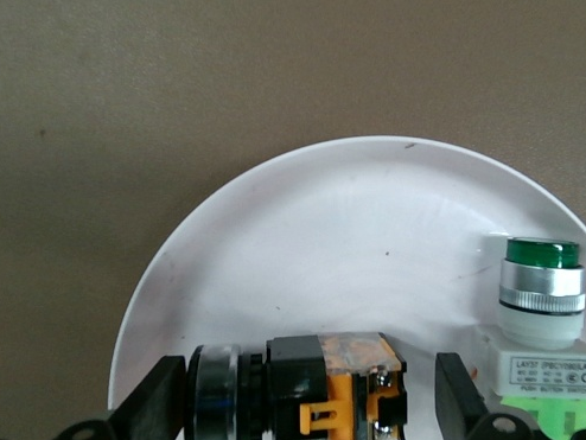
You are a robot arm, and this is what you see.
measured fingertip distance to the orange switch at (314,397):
27 mm
